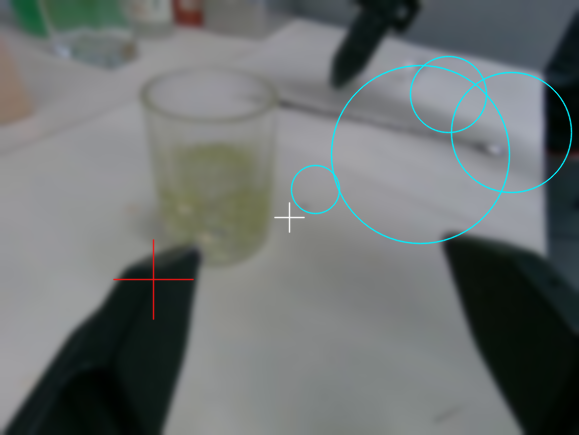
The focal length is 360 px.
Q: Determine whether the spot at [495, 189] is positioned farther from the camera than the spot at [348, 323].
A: Yes
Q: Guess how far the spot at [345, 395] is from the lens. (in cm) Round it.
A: Approx. 16 cm
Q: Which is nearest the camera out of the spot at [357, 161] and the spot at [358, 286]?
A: The spot at [358, 286]
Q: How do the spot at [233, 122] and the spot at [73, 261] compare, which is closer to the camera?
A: The spot at [233, 122]
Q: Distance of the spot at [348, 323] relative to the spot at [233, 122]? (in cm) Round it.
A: Approx. 12 cm
